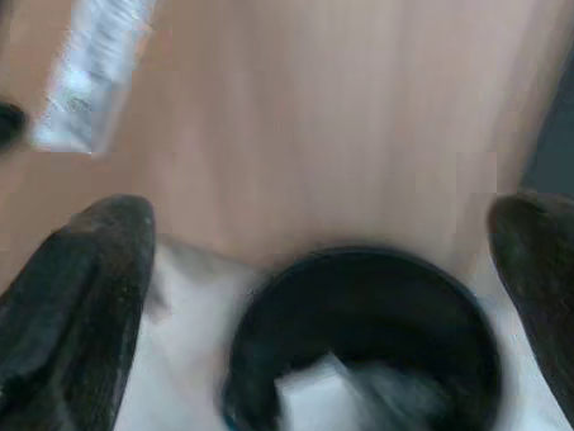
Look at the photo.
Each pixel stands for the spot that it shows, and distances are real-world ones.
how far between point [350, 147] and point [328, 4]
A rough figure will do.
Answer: 6 in
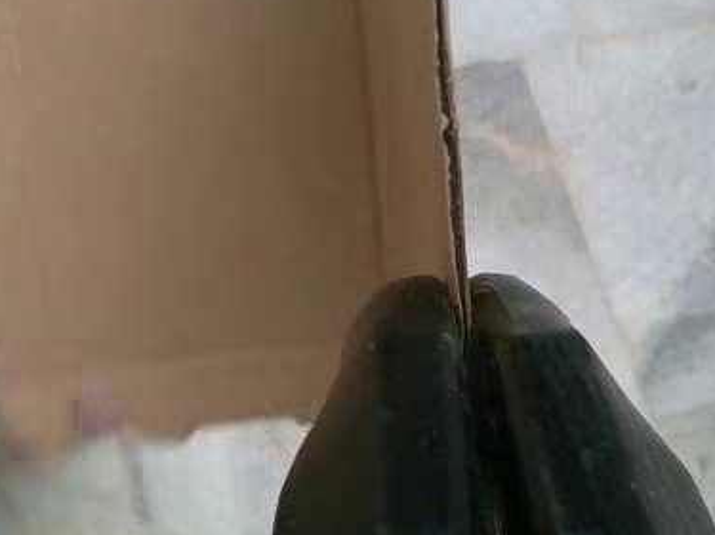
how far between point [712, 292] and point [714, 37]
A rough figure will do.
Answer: 9 in
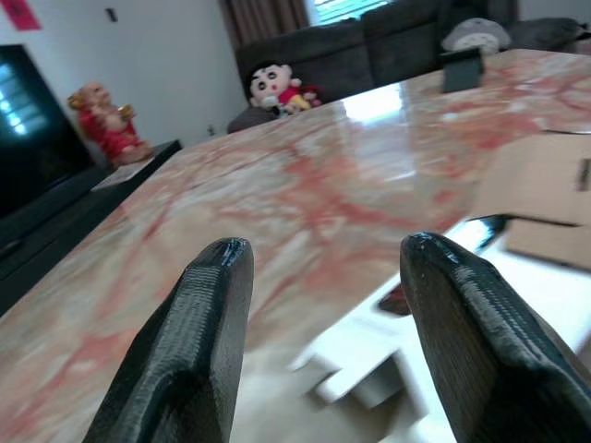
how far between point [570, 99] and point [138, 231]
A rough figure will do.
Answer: 24 in
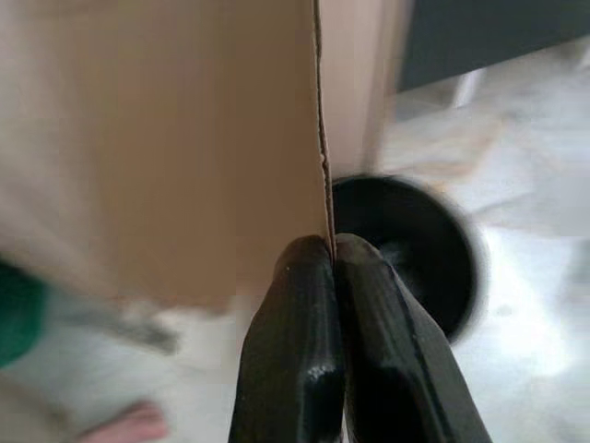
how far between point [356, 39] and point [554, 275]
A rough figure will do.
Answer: 27 in
